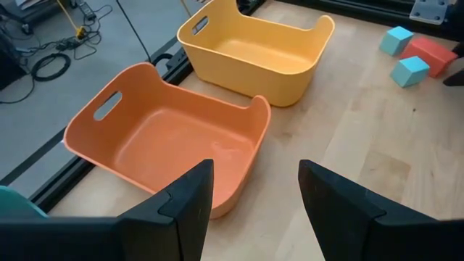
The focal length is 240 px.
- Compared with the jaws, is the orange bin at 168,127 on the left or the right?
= left
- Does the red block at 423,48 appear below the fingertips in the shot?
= no
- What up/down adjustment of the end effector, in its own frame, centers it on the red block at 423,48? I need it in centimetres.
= 5.6 up
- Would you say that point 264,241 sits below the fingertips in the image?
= yes
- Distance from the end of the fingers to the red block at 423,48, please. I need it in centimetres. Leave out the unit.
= 39.6
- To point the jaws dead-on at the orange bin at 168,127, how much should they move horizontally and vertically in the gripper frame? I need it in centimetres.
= 10.5 to the left; 5.4 down
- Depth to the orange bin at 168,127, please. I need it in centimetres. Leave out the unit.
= 33.9
